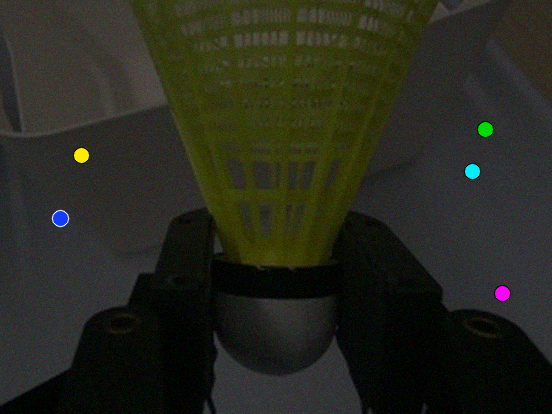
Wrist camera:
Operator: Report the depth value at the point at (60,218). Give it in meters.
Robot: 0.317 meters.
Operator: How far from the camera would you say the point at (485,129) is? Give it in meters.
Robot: 0.359 meters.
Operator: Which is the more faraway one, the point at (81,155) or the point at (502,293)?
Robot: The point at (502,293).
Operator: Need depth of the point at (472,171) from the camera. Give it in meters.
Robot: 0.344 meters.
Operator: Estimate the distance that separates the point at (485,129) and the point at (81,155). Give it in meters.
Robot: 0.288 meters.
